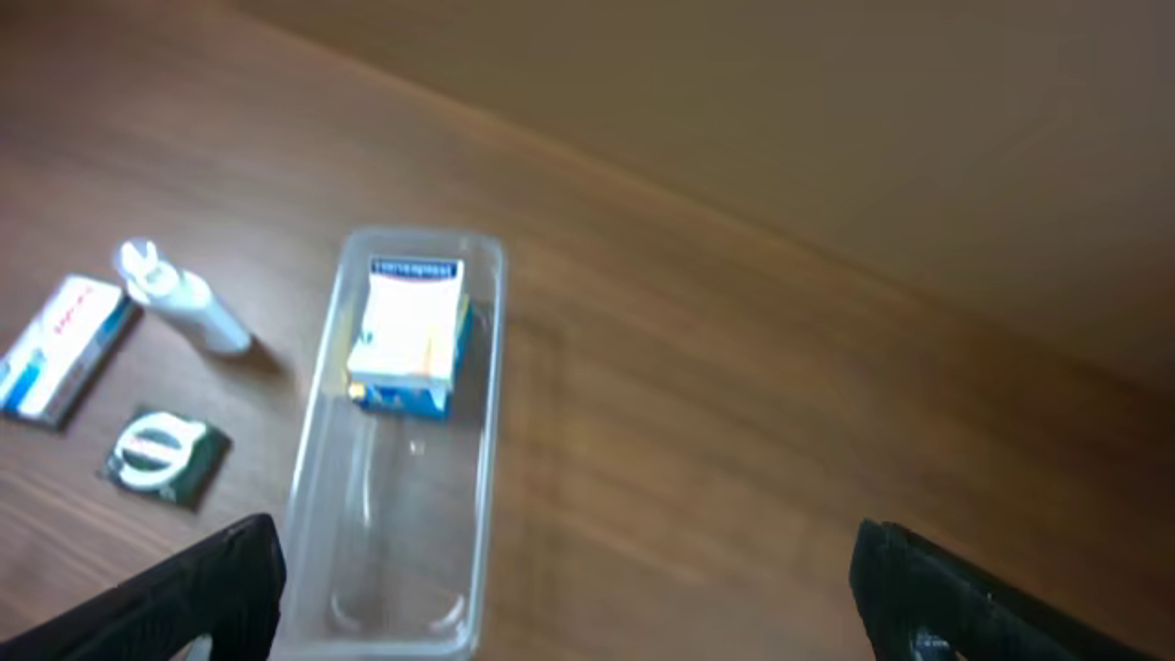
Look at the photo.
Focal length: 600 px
Q: how long is the white bottle @ (169, 291)
Report lengths in cm.
A: 13.1
